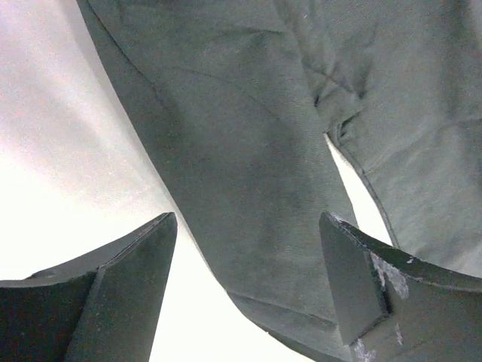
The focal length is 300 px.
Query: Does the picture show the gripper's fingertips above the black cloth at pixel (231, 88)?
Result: no
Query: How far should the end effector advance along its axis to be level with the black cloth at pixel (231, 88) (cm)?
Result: roughly 6.1 centimeters
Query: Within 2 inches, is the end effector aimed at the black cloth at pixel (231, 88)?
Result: yes
